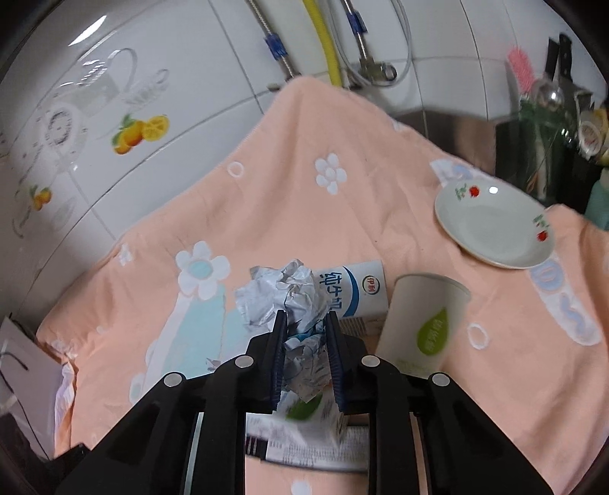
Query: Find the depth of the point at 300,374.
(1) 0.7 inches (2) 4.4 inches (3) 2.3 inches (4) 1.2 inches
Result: 2
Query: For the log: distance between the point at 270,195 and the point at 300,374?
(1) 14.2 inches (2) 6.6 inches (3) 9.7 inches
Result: 3
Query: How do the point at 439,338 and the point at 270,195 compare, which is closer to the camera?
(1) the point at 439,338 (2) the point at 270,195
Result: 1
